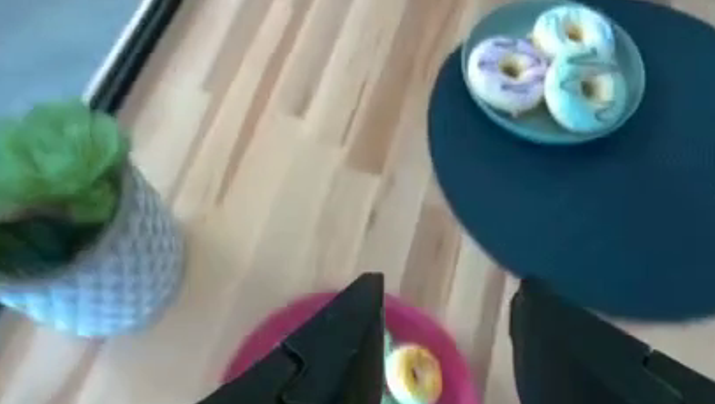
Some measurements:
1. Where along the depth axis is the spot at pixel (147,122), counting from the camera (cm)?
59.1
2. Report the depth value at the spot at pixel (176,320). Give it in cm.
49.4
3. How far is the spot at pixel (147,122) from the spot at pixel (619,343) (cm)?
58.0
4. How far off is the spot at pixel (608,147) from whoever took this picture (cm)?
54.8
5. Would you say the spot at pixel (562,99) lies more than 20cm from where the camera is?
Yep.
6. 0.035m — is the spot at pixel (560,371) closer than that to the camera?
Nope.
